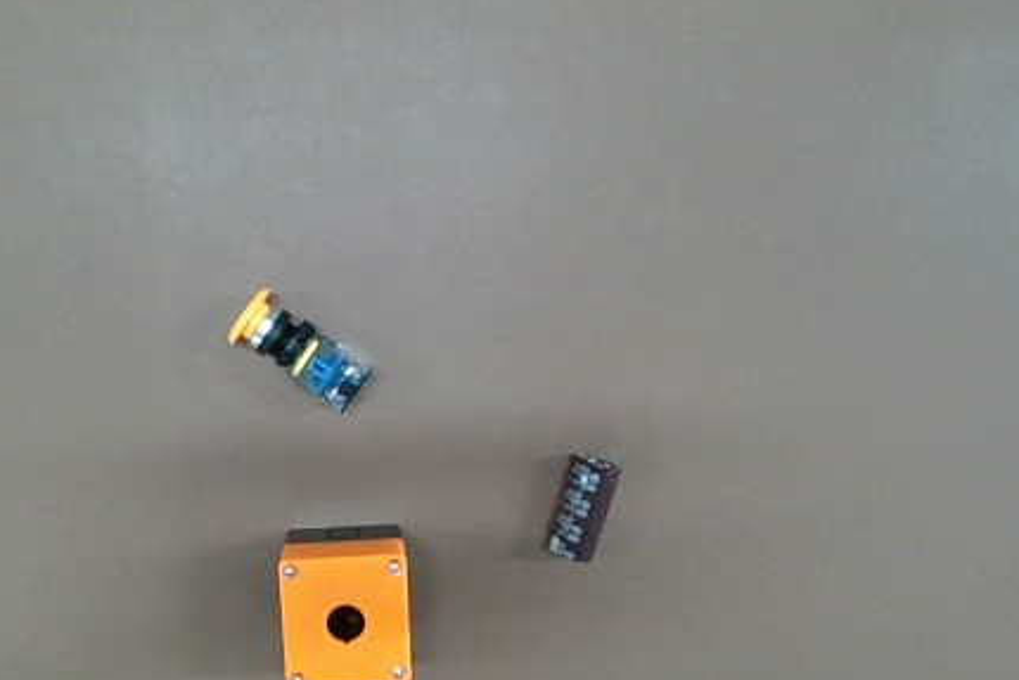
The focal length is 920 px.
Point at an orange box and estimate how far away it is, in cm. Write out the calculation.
Location: (342, 576)
Edge pixels: (283, 610), (408, 605)
Span in the image = sqrt((408 - 283)**2 + (610 - 605)**2) = 125 px
Real span ~ 7.1 cm
Distance = focal length * real span / span in the image = 920 * 7.1 / 125 = 52.3 cm
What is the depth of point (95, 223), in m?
0.54
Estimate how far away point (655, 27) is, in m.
0.53
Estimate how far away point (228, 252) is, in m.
0.54
